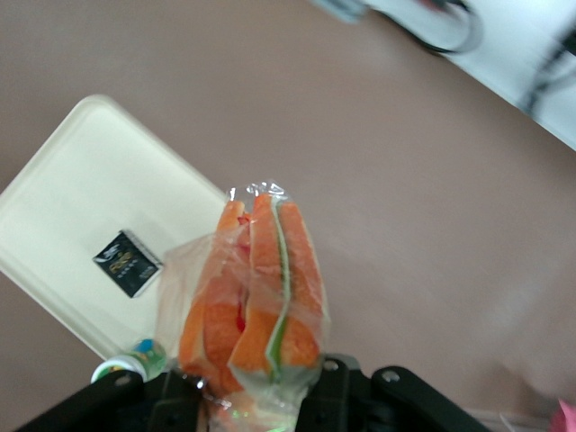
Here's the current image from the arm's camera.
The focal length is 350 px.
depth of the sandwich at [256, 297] Approximately 4.8 in
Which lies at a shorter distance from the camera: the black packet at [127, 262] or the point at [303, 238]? The point at [303, 238]
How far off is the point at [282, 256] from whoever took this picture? Approximately 5.5 in
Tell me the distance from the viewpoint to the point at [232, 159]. Approximately 18.4 in
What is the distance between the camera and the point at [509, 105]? Approximately 18.2 in
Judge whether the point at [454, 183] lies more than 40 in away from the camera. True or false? False
